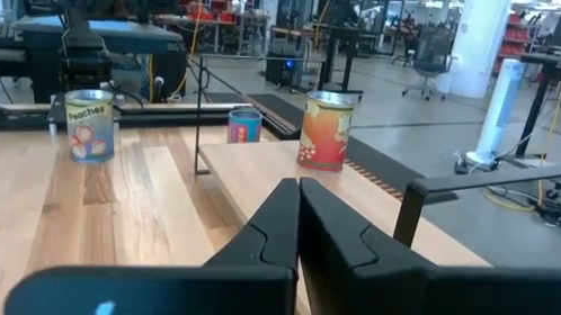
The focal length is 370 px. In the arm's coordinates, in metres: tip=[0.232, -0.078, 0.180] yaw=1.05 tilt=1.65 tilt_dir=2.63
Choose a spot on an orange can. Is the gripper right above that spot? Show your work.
Orange can: at (326, 131)
Going straight down, the gripper lands: below the picture
Offset right in the picture: about 0.077 m
Offset up in the picture: about 0.361 m
Picture right, in the arm's axes = (cos(yaw), sin(yaw)) = (cos(1.05), sin(1.05)) = (0.498, 0.867)
Picture up, in the arm's axes = (-sin(yaw), cos(yaw)) = (-0.867, 0.498)
Move = offset right * picture right + offset up * picture up = 0.077 * (0.498, 0.867) + 0.361 * (-0.867, 0.498) = (-0.275, 0.247) m
New position = tip + move = (0.232, -0.078) + (-0.275, 0.247) = (-0.043, 0.169) m
Length of the move = sqrt((-0.275)^2 + 0.247^2) = 0.370 m
Lined up (within 0.02 m)? 0.370 >= 0.02, so no
